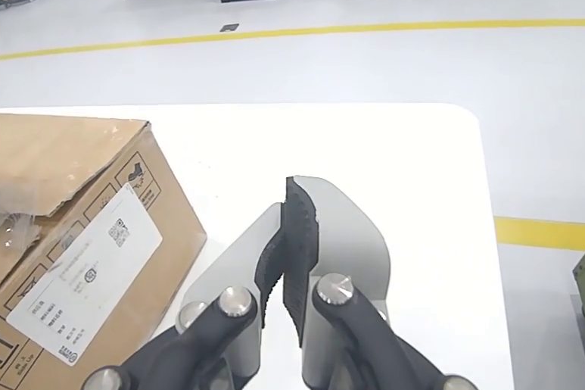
If you guide a person facing the camera toward the white label seen at [63, 312] by clock directions, with 12 straight ahead, is it closer to 9 o'clock or 3 o'clock? Format: JSON
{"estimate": "3 o'clock"}
Hit the white label seen at [63, 312] sideways toward the farthest side edge of the frame. Which way is that, right or left? Format: JSON
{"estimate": "right"}
Which image half, right or left, should the arm drop a lid in so it shares a side with the box seen at [93, 185]? Format: JSON
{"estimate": "left"}
